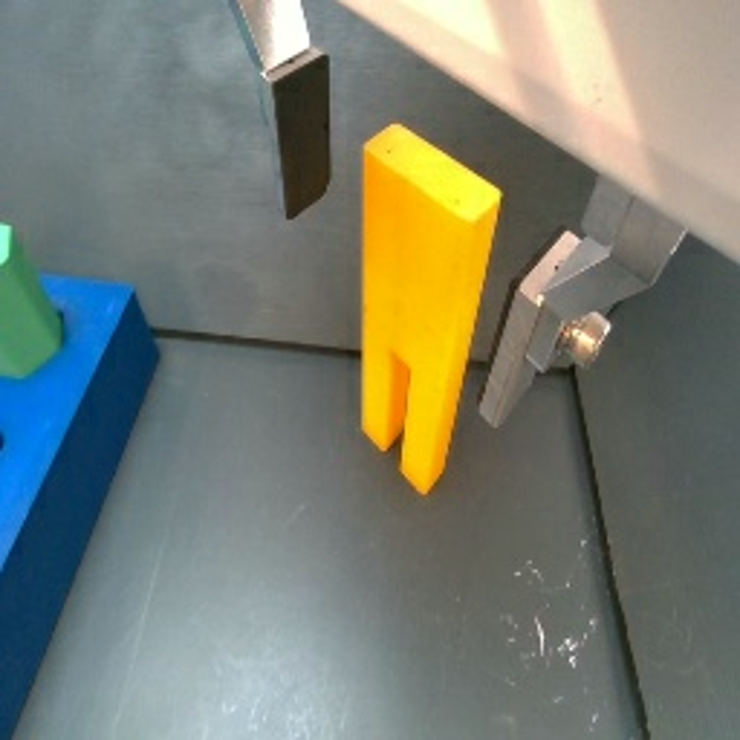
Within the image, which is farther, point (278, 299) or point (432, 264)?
point (278, 299)

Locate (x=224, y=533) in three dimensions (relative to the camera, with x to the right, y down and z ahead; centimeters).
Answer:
(-7.9, 6.9, 25.9)

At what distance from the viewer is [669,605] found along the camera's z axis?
0.706ft

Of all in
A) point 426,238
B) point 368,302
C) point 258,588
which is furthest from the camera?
point 258,588

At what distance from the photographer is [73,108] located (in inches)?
12.00

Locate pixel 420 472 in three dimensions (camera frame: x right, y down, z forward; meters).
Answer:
(0.034, 0.043, 0.259)

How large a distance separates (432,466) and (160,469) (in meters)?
0.165

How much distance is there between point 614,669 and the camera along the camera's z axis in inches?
8.87

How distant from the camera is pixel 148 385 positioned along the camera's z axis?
308 millimetres

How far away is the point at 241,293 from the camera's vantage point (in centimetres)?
31.3

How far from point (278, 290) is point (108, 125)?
0.143 m

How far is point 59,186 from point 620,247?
0.354 metres

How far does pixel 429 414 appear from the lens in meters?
0.225

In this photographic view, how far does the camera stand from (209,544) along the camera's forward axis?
25.5 cm

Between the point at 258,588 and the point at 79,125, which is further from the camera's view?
the point at 79,125

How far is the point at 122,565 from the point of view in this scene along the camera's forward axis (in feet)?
0.819

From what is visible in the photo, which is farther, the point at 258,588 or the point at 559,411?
the point at 559,411

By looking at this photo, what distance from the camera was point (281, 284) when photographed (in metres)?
0.311

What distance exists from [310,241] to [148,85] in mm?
133

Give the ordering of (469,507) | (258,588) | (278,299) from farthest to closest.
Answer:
(278,299) → (469,507) → (258,588)

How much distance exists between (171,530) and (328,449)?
0.319 ft

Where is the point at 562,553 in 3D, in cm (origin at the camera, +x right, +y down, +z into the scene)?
(11.3, 7.6, 25.3)

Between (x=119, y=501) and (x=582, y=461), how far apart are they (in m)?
0.283
